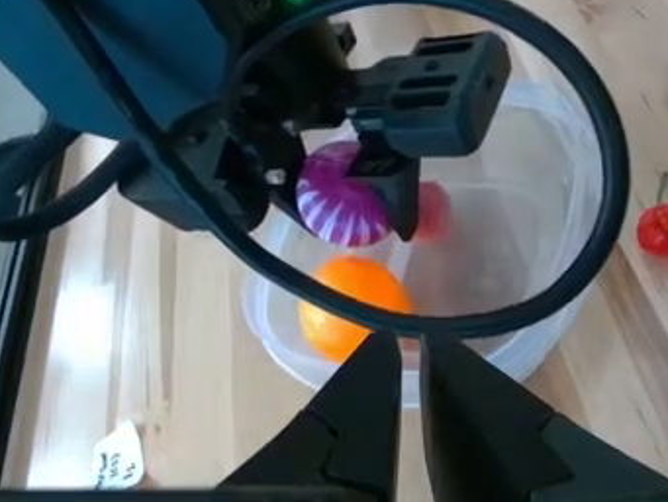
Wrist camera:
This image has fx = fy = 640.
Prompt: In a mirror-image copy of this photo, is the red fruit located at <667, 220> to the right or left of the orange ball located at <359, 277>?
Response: Left.

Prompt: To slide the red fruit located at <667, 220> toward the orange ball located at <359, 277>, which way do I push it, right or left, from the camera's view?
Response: Left.

